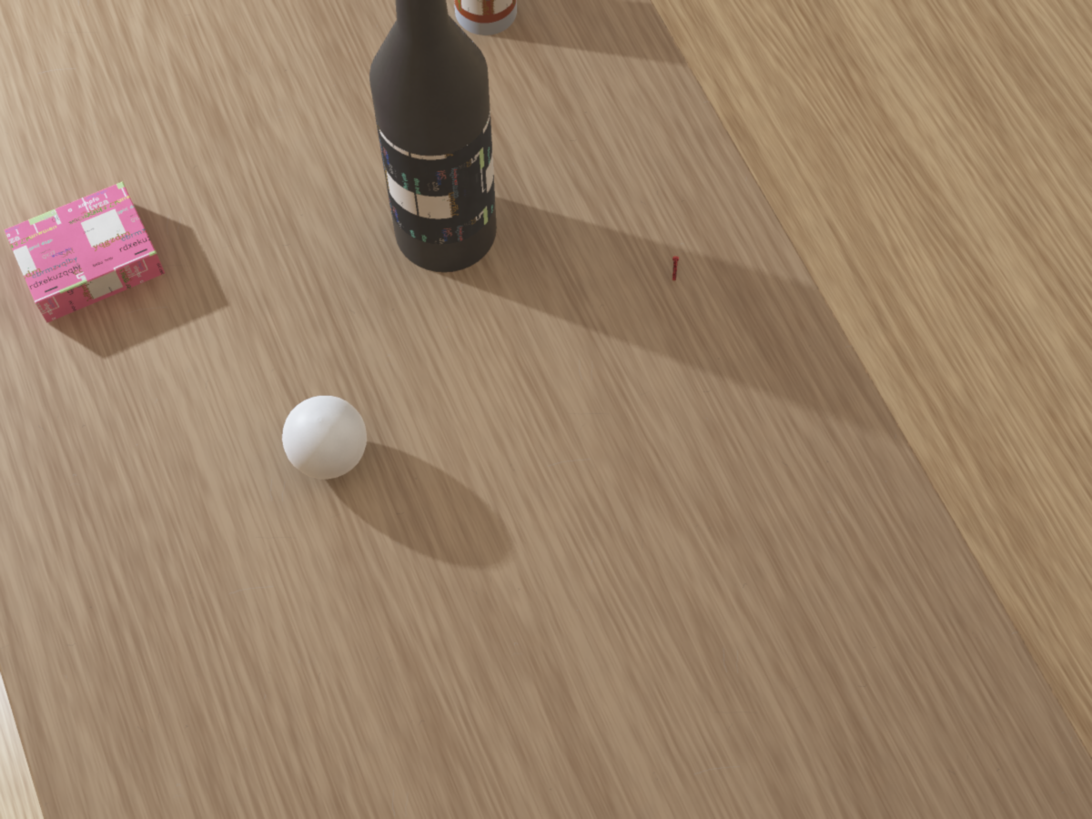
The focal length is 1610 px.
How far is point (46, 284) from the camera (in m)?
1.140
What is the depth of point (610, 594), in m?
1.072
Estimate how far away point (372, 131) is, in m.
1.232
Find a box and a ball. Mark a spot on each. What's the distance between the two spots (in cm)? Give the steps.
Box: pixel (84, 252), depth ≈ 115.2 cm
Ball: pixel (324, 437), depth ≈ 106.3 cm
Gap across the image ≈ 22.6 cm
Depth gap = 115.2 - 106.3 = 8.9 cm
Total distance = √(gap across the image² + depth gap²) = √(22.6² + 8.9²) = 24.3 cm
